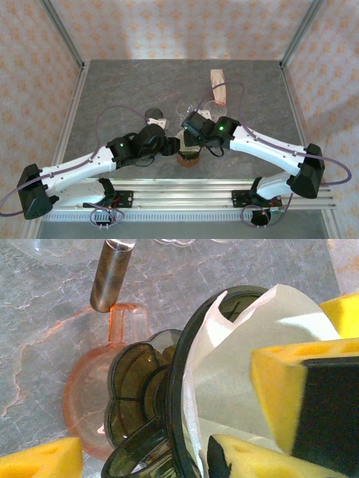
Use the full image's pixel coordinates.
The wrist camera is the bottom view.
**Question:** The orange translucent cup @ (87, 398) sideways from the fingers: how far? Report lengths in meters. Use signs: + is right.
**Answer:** -0.051

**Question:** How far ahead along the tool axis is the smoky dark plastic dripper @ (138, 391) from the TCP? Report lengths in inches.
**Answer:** 2.7

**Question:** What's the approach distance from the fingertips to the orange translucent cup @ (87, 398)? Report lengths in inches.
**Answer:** 4.9

